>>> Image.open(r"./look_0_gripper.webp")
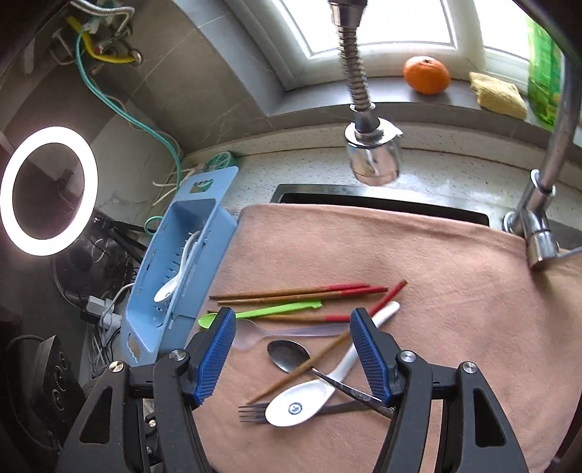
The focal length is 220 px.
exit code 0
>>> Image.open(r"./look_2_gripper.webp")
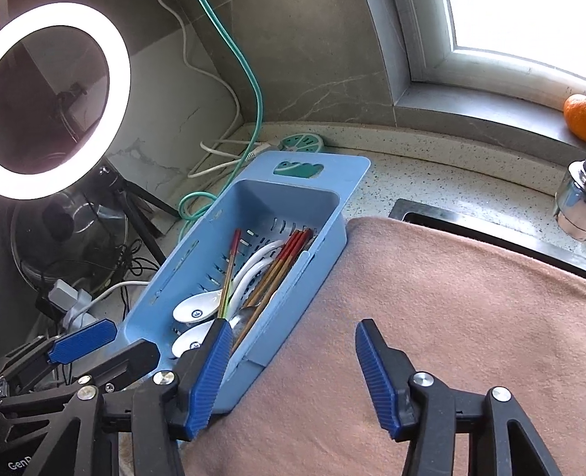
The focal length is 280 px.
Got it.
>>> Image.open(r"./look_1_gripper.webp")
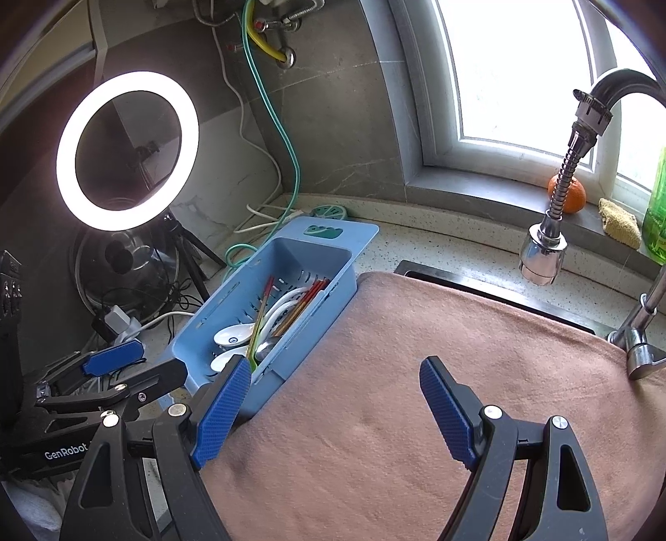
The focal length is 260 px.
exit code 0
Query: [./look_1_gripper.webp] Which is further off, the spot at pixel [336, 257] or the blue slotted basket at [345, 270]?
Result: spot at pixel [336, 257]
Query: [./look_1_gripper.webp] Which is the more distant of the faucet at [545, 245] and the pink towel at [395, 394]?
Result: pink towel
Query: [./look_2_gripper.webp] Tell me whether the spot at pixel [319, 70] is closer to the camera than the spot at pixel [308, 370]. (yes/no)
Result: No.
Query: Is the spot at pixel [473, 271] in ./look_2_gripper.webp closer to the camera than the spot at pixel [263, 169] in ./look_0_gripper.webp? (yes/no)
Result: Yes.
